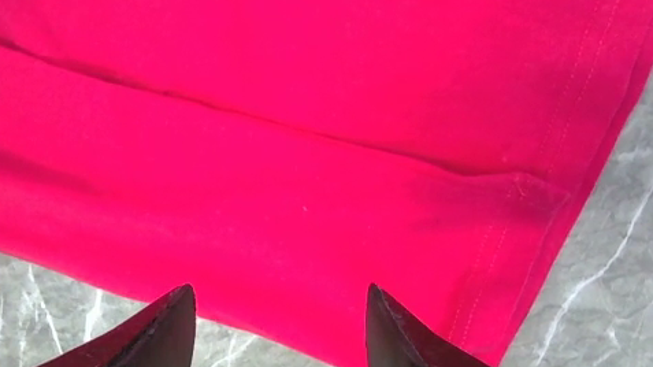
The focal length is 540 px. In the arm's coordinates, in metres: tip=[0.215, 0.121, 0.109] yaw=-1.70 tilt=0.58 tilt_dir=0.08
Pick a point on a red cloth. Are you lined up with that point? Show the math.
Red cloth: pixel (278, 110)
Going straight down, the gripper lands at: (316, 212)
Offset right in the picture ≈ -0.017 m
Offset up in the picture ≈ 0.044 m
Picture right, in the arm's axes = (cos(yaw), sin(yaw)) = (cos(-1.70), sin(-1.70)) = (-0.129, -0.992)
Picture up, in the arm's axes = (-sin(yaw), cos(yaw)) = (0.992, -0.129)
Move = offset right × picture right + offset up × picture up = -0.017 × (-0.129, -0.992) + 0.044 × (0.992, -0.129) = (0.046, 0.011) m
New position = tip + move = (0.215, 0.121) + (0.046, 0.011) = (0.261, 0.132) m
Length of the move = √(0.046² + 0.011²) = 0.047 m
Lined up (within 0.02 m)? 0.047 ≥ 0.02, so no
